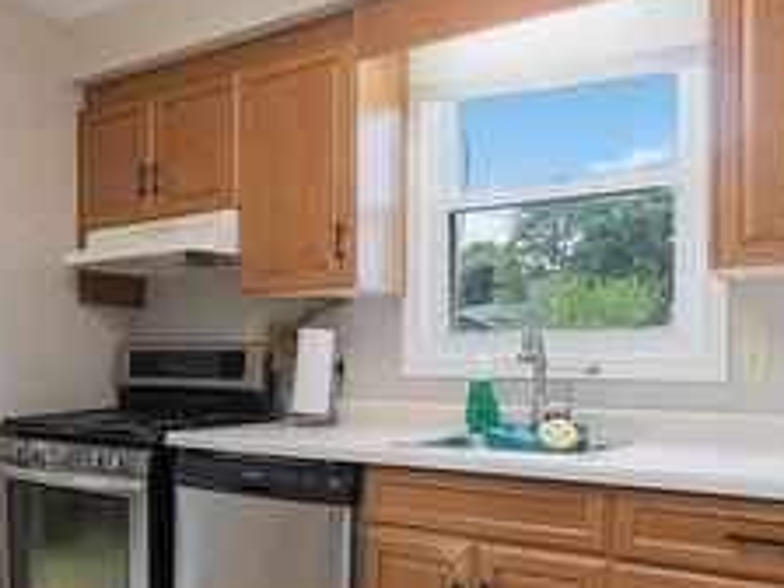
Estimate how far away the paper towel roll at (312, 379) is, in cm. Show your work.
Opposite edges: (321, 327), (309, 418)
True span ≈ 30.9 cm
Span in pixels = √((321 - 309)² + (418 - 327)²) = 92 px
Focal length ≈ 810 px
Distance = focal length × true span / span in pixels = 810 × 30.9 / 92 = 272.1 cm
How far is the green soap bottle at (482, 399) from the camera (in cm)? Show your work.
Opposite edges: (478, 363), (484, 434)
True span ≈ 21.3 cm
Span in pixels = √((484 - 478)² + (434 - 363)²) = 71 px
Distance = focal length × true span / span in pixels = 810 × 21.3 / 71 = 243.0 cm
